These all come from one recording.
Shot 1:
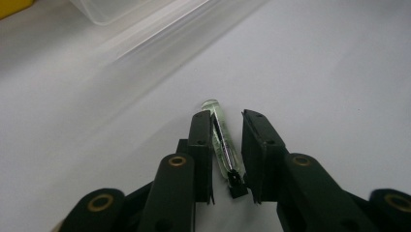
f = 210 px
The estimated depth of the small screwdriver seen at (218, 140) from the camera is 3.8 inches.
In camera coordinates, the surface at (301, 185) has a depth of 2.3 inches.
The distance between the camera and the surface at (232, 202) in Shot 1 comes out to 4.0 inches.
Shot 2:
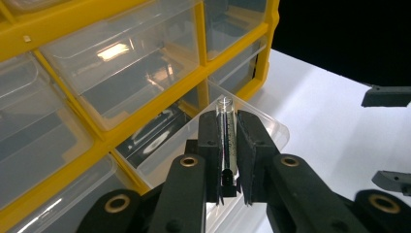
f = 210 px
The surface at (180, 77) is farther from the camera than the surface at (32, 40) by 4.1 inches.
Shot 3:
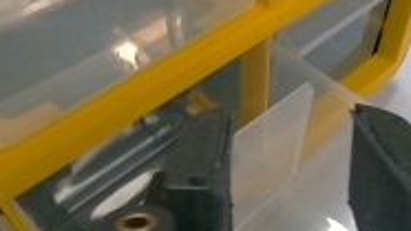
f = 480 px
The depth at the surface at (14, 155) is 5.9 inches.
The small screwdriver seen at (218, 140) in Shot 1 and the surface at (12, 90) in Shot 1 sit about 4.9 inches from each other.
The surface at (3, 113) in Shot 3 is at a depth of 5.6 inches.
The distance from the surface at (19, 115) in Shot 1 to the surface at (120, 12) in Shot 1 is 3.7 inches.
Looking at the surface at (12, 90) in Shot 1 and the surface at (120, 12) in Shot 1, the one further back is the surface at (120, 12) in Shot 1.
